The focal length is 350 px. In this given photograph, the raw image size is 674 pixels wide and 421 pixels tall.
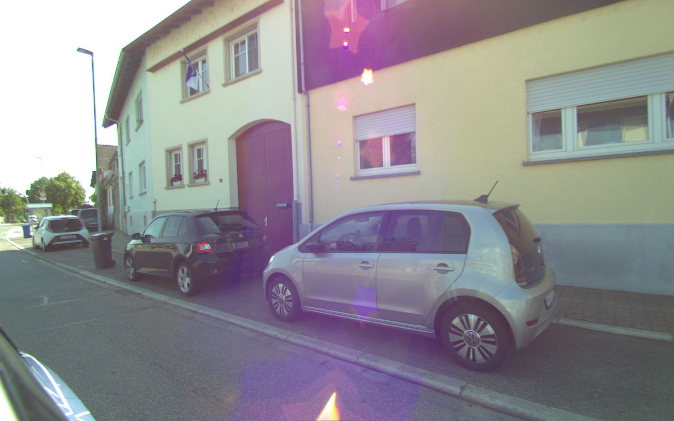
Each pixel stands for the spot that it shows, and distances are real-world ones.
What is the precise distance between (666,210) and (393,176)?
411 centimetres

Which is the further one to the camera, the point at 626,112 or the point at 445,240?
the point at 626,112

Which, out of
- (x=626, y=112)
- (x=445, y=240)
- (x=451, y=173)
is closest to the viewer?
(x=445, y=240)

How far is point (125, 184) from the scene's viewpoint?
2049 cm

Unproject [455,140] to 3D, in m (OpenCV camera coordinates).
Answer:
(2.27, -1.23, 6.43)

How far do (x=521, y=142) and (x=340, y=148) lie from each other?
3.65m

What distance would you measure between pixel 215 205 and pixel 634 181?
9787mm

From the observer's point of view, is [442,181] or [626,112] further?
[626,112]

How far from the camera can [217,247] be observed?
19.4 feet

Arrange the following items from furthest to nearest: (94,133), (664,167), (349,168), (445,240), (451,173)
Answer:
(94,133) → (349,168) → (451,173) → (664,167) → (445,240)

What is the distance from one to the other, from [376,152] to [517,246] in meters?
7.30

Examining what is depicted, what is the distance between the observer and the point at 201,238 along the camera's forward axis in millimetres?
5897

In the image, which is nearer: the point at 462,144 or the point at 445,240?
the point at 445,240

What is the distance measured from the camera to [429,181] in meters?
6.74

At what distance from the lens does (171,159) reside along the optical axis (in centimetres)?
1262

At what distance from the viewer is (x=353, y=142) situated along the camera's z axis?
770 cm

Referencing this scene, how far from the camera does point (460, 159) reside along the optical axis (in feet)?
20.9

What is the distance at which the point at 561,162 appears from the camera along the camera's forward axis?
5.47 m

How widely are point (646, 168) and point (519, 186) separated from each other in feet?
5.25

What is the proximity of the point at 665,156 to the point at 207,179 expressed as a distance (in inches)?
415

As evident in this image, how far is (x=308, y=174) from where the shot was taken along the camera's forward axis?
28.0 feet

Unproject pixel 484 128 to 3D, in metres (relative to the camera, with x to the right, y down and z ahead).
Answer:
(2.67, -1.37, 6.12)

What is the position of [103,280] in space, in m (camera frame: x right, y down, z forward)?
(-5.34, 1.62, 8.17)
